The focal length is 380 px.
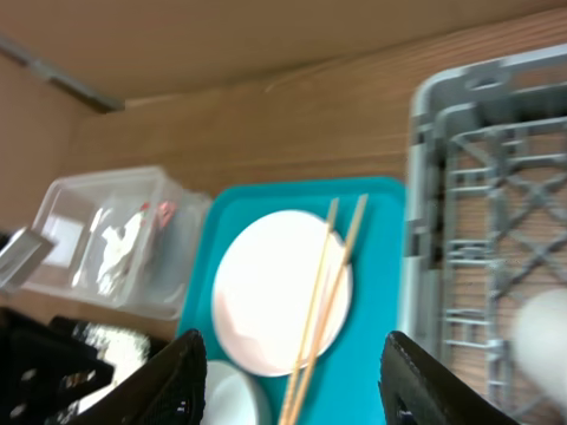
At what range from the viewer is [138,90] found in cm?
82.9

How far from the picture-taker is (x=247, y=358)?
0.431 metres

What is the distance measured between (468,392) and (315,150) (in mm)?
459

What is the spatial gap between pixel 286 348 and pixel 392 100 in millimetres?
319

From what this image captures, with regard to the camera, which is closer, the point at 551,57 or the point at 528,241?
the point at 551,57

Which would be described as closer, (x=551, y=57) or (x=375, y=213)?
(x=551, y=57)

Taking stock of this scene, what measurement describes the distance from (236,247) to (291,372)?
0.566ft

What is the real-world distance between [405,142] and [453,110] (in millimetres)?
90

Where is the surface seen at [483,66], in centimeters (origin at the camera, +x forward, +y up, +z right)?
(30.6, 11.9, 16.3)

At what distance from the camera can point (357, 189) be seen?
17.33 inches

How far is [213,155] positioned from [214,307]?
261mm

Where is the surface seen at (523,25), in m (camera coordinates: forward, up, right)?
(0.409, 0.205, 0.263)

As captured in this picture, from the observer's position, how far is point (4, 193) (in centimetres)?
85.9

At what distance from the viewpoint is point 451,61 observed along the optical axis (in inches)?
17.39

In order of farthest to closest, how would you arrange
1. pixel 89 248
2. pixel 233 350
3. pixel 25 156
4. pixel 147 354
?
pixel 25 156 > pixel 89 248 > pixel 147 354 > pixel 233 350

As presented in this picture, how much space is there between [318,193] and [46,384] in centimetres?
32.6

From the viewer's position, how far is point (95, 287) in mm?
654

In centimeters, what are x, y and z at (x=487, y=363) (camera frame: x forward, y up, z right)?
(31.3, -12.5, 16.9)

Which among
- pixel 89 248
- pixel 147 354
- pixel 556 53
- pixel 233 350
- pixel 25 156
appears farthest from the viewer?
pixel 25 156

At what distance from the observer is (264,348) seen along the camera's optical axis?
0.434m

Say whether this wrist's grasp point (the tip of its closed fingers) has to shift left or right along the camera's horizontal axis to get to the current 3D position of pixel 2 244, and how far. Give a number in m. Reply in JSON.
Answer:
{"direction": "left", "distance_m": 0.180}

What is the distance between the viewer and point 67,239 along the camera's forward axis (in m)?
0.702

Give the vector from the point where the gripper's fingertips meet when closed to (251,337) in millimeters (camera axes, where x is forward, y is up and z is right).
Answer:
(354, -111, -40)

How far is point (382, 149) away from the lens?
0.452m

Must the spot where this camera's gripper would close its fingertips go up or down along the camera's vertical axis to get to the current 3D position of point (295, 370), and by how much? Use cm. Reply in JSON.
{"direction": "down", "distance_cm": 12.2}

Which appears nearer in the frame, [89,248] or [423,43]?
[423,43]

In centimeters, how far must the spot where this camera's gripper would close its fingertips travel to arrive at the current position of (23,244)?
23.2
